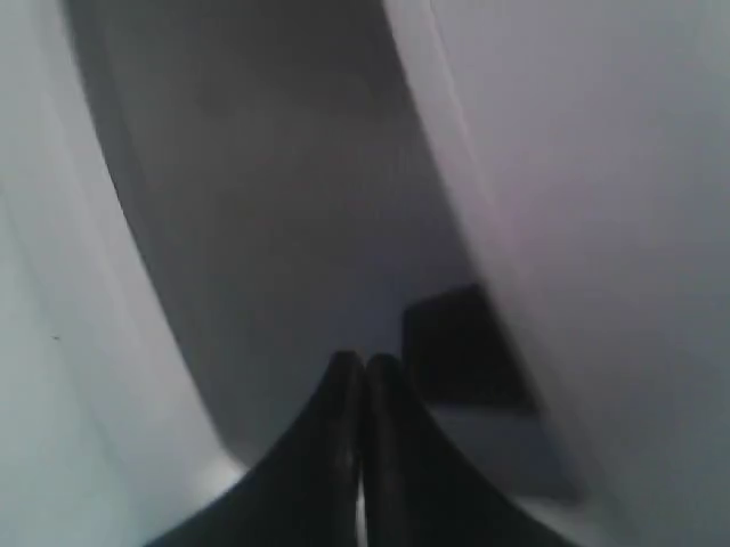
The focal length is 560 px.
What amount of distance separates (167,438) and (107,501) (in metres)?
0.031

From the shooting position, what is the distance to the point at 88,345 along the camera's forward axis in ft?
0.736

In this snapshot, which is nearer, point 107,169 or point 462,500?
point 462,500

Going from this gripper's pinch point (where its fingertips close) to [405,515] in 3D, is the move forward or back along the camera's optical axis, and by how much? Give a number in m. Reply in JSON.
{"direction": "back", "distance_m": 0.056}

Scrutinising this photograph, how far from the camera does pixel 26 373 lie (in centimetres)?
20.7

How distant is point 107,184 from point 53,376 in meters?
0.082

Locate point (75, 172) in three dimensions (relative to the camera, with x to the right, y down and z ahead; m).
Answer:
(-0.120, -0.032, 0.237)

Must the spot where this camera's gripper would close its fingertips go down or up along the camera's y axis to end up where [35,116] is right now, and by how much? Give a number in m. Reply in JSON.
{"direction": "up", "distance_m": 0.086}

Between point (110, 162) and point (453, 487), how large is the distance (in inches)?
8.74

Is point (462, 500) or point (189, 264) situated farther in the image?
point (189, 264)

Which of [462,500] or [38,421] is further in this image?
[38,421]

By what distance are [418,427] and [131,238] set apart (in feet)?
0.639

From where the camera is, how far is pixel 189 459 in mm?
241

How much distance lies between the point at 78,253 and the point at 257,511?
0.197m

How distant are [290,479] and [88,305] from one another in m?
0.186

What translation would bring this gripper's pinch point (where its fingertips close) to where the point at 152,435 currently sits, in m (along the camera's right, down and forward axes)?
(-0.086, 0.045, 0.113)

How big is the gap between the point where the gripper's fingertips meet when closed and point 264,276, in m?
0.103

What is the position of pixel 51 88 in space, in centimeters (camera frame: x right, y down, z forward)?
(-13.0, -6.8, 23.7)

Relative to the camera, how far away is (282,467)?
0.075 m

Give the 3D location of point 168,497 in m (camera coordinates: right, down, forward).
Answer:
(-0.080, 0.101, 0.232)

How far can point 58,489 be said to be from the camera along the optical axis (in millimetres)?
206

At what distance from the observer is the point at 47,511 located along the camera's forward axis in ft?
0.664

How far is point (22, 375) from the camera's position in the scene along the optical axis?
0.205 meters

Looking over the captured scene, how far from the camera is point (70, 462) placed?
8.30 inches

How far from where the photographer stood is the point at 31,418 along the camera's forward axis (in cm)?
20.4
